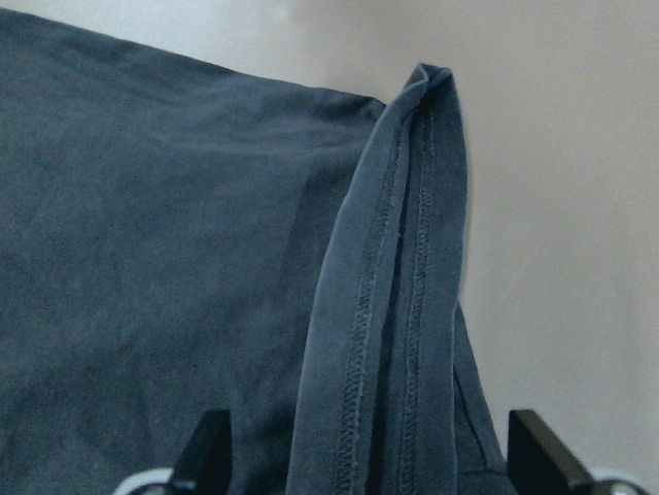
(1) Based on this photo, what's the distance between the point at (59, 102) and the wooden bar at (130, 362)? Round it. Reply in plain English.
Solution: I can't tell, because I don't see any wooden bar.
(2) What is the direct line distance between the point at (31, 107) and the point at (561, 396)? Round it. Reply in plain English.
Solution: roughly 29 cm
